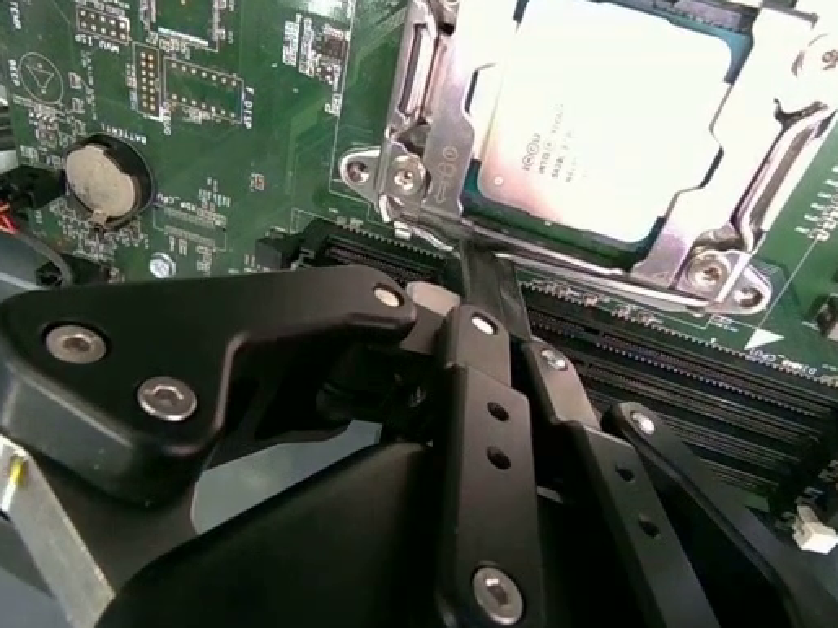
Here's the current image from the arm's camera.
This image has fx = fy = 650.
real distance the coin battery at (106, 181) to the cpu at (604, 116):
12.4 cm
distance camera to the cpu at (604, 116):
12.5 cm
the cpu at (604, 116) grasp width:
4.5 cm
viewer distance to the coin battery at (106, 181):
16.5 cm
